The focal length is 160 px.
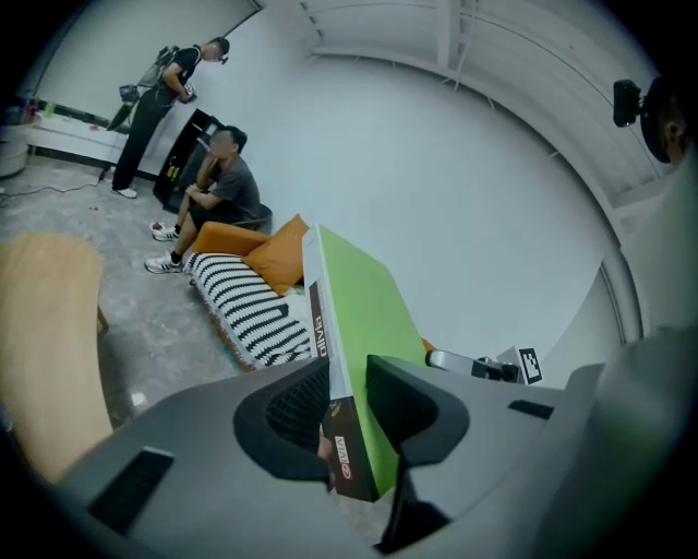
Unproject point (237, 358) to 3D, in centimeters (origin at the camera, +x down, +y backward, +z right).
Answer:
(41.9, -68.1, -55.6)

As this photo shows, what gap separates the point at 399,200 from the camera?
3.784ft

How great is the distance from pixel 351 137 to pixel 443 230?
3.904 ft

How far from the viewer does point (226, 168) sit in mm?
897

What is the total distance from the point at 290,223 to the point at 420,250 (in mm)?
989

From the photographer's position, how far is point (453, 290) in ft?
3.374

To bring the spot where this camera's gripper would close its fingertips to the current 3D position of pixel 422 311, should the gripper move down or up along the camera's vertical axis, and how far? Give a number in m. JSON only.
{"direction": "down", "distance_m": 0.207}

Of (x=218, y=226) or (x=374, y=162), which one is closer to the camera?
(x=218, y=226)

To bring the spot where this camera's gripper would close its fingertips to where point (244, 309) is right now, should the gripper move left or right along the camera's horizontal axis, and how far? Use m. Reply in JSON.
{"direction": "left", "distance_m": 0.563}

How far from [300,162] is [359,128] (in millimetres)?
668

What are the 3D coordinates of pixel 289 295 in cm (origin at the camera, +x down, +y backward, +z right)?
(14.0, -108.9, -40.5)

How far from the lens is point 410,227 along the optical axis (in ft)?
3.708

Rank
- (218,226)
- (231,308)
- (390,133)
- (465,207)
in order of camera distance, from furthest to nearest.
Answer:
1. (390,133)
2. (465,207)
3. (218,226)
4. (231,308)

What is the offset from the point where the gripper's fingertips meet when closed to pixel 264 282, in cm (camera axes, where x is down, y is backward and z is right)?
(-0.3, -94.3, -58.2)

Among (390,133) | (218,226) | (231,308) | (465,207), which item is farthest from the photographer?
(390,133)

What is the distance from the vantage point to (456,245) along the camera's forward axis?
40.30 inches

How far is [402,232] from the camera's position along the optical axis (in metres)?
1.149

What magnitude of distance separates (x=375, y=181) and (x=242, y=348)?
1.419 metres

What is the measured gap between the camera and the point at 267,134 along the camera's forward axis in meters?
1.656

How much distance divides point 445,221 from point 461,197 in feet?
0.768

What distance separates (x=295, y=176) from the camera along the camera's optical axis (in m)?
1.472

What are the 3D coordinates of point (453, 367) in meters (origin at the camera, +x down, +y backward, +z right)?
(0.114, -0.168, 0.128)

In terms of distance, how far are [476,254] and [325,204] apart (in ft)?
4.065

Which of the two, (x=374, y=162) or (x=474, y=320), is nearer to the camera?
(x=474, y=320)

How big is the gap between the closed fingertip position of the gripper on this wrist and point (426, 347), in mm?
1073

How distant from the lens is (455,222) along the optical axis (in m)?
1.024

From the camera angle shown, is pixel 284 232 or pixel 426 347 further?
pixel 284 232
